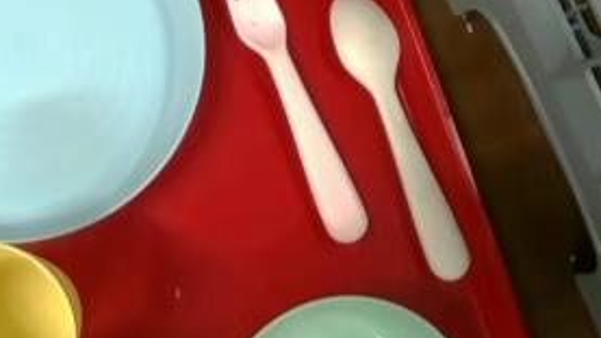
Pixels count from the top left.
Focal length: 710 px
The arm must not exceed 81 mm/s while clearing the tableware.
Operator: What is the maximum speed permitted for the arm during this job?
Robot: The maximum permitted speed is 81 mm/s.
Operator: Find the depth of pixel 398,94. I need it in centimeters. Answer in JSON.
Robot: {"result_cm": 36.9}
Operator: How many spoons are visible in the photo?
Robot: There is one spoon visible.
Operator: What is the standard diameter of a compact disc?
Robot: 120 millimetres
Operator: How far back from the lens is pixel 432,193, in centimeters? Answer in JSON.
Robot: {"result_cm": 36.4}
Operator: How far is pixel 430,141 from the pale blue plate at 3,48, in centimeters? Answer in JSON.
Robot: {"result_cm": 22.1}
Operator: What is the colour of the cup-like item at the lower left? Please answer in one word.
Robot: Yellow
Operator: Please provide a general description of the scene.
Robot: The photo shows tableware arranged on a glossy red surface with a raised edge, including a pale blue plate, a fork, a spoon, part of a yellow cup and part of a pale green dish. A brown surface and some grey or white structures are visible along the right side.
